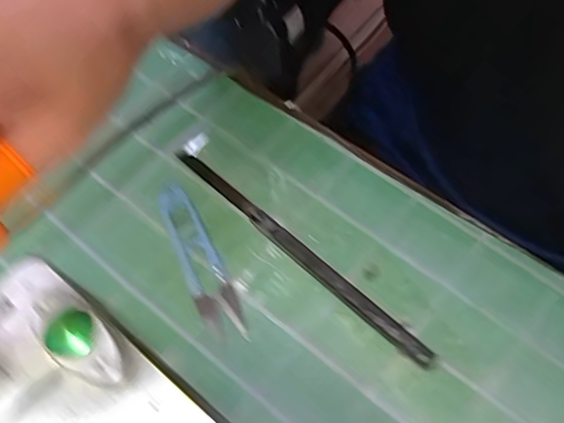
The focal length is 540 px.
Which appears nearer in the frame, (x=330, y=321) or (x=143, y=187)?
(x=330, y=321)

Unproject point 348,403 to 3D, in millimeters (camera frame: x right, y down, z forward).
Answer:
(36, 103, 292)

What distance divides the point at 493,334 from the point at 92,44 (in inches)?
9.87

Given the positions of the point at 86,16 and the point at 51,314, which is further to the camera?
the point at 51,314

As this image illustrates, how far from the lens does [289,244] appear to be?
331 millimetres

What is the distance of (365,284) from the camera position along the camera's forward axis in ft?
1.044

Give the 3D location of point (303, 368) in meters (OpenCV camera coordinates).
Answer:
(0.012, 0.087, 0.303)

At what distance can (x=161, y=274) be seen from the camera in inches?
12.84

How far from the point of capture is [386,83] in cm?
46.7

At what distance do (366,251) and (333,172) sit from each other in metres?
0.060

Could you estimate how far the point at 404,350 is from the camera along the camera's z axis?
0.298 metres

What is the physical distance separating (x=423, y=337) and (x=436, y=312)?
0.058ft

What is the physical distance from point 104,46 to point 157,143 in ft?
0.427

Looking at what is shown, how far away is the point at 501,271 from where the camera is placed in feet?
1.056

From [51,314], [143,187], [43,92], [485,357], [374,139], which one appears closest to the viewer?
[43,92]

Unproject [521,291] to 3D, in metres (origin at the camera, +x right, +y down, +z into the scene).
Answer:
(0.138, 0.046, 0.314)

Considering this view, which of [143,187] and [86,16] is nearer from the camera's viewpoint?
[86,16]

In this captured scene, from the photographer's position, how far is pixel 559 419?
10.98 inches

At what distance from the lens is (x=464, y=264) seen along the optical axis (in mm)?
327

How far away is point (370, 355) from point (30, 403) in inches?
6.98

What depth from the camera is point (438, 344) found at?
11.83 inches

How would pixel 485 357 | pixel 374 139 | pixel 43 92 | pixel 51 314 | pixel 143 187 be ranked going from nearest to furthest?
pixel 43 92
pixel 51 314
pixel 485 357
pixel 143 187
pixel 374 139

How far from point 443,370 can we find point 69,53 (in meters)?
0.241
